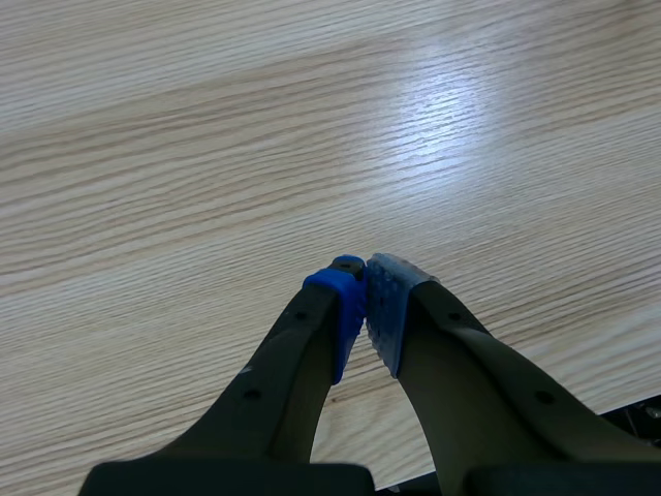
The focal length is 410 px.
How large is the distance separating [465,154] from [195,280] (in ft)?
0.444

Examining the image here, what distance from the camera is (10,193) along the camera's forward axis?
0.186m

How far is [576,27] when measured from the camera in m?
0.202

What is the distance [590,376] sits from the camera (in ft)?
0.554

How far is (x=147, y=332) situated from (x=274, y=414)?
0.131 meters

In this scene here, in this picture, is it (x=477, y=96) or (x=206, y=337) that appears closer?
(x=206, y=337)

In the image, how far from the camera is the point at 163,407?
0.547 ft

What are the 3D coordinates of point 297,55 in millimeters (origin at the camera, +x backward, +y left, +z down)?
(-200, 18, -100)

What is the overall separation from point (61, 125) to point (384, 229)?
16.3cm

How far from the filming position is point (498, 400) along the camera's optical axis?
2.68 inches

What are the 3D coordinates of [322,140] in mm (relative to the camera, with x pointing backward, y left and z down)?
(-191, 5, -55)

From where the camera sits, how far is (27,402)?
167 millimetres

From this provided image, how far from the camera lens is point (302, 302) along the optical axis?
0.097 meters

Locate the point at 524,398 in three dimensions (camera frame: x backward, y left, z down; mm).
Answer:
(-65, -31, 23)

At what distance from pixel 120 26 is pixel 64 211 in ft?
0.327

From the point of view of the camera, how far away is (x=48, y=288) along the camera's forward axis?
0.177 metres

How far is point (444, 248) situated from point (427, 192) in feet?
0.088

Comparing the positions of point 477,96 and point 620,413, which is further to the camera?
point 477,96

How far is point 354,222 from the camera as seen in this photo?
0.183m

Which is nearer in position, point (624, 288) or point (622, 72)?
point (624, 288)
